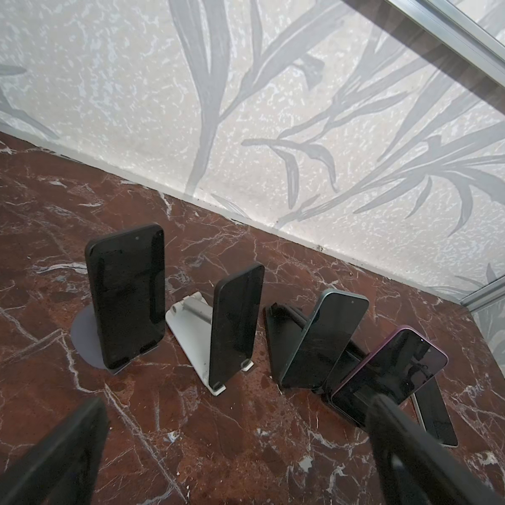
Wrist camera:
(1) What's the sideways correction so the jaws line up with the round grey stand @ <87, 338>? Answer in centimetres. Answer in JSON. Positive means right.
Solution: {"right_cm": -17.4}
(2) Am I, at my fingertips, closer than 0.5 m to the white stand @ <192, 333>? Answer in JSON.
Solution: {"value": true}
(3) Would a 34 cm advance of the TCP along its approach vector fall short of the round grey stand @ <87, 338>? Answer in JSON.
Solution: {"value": false}
